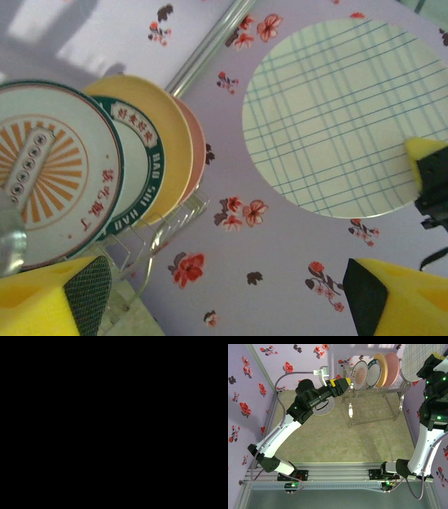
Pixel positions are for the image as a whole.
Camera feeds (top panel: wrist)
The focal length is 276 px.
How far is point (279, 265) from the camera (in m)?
0.656
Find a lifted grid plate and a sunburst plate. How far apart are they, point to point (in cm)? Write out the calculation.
Lifted grid plate: at (343, 113), depth ~ 34.2 cm
Sunburst plate: at (49, 169), depth ~ 26.4 cm
Difference in the image plane ~ 32.6 cm
Depth difference = 34.2 - 26.4 = 7.8 cm
Total distance = sqrt(difference in the image plane**2 + depth difference**2) = sqrt(32.6**2 + 7.8**2) = 33.5 cm
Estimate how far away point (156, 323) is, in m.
0.701
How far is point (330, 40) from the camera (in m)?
0.348
